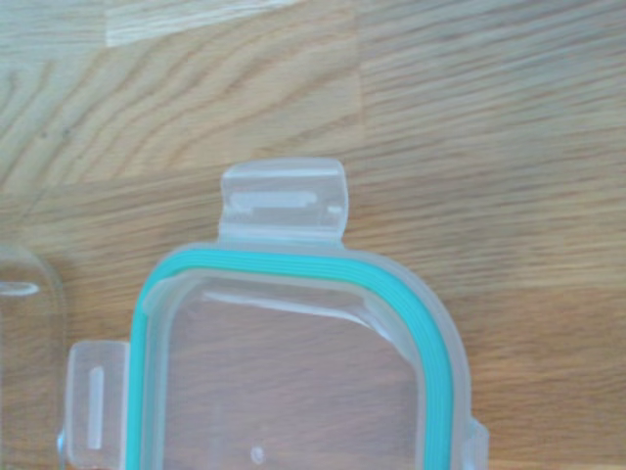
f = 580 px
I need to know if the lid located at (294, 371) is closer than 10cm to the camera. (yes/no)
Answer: no
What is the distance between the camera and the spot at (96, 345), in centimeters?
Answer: ~22.5cm
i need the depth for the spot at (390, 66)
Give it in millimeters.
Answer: ~189mm
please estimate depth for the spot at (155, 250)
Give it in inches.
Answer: ~8.7in
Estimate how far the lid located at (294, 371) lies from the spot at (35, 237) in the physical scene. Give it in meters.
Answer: ~0.124m
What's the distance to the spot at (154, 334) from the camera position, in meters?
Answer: ~0.216m
